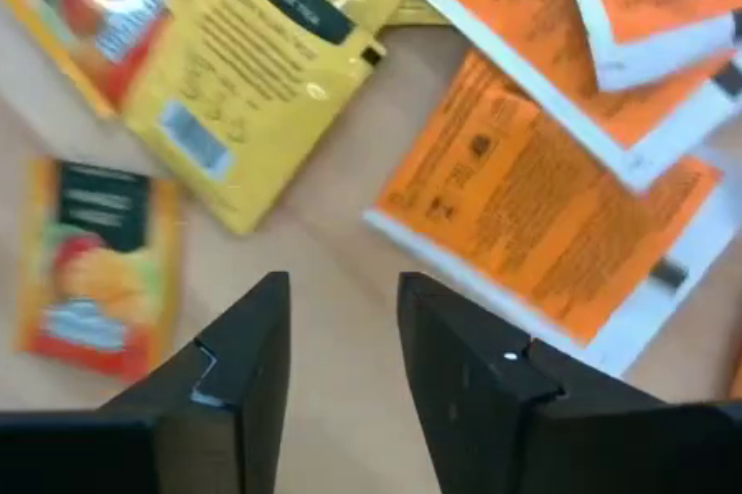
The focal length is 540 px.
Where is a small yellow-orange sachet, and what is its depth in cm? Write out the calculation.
Position in the image: (93, 260)
Edge pixels: (88, 370), (112, 170)
Size in the image = √((112 - 88)² + (370 - 170)²) = 201 px
Actual size ≈ 7.4 cm
Distance = focal length × actual size / size in the image = 540 × 7.4 / 201 = 19.9 cm
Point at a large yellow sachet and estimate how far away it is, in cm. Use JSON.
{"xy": [272, 30], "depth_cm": 16.2}
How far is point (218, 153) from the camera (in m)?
0.173
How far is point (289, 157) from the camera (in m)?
0.166
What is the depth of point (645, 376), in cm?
14.7
